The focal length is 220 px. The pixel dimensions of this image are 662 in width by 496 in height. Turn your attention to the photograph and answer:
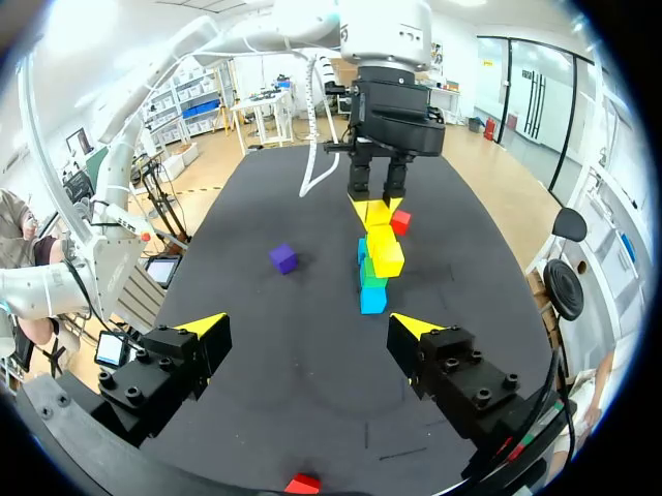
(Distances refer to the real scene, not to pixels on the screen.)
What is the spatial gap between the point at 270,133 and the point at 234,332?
329.5 centimetres

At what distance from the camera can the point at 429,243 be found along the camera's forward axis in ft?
1.189

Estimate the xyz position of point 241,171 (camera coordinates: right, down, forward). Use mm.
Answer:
(-228, -211, 613)

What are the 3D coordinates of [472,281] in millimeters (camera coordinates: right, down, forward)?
(260, 69, 295)

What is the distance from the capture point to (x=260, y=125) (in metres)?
2.522

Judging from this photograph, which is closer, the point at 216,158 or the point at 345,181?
the point at 345,181

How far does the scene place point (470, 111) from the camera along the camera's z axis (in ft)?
10.612

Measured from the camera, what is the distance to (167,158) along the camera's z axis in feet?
8.267

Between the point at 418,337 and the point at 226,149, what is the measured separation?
133.40 inches

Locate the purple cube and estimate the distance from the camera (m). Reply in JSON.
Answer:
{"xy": [283, 256], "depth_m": 0.330}

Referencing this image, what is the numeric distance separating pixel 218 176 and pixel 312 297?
2357mm

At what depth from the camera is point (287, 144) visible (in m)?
2.707

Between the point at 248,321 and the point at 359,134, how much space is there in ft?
0.921

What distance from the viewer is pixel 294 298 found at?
1.024 feet

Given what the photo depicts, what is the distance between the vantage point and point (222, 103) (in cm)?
329.5

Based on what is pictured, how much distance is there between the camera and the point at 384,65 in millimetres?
150

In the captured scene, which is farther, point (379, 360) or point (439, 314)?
point (439, 314)

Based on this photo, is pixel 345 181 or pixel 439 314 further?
pixel 345 181
